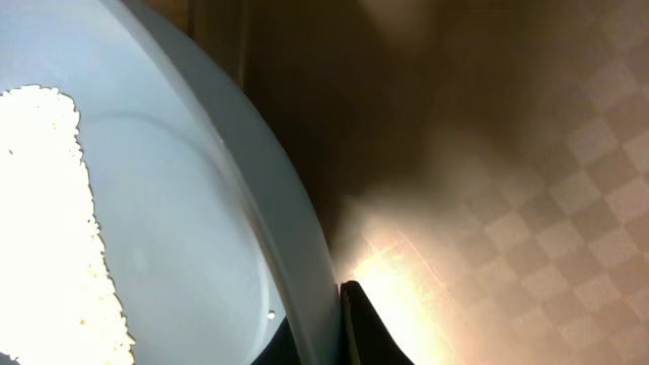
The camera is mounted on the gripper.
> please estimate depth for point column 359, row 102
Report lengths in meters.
0.11 meters
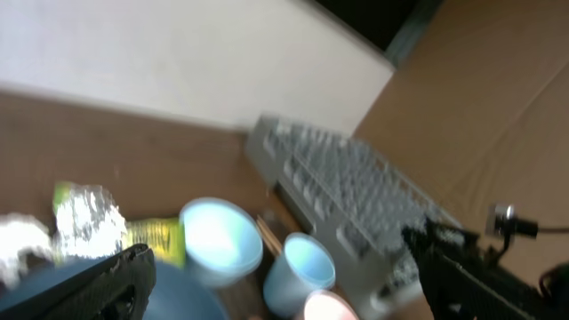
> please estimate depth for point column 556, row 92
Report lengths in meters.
0.76 meters
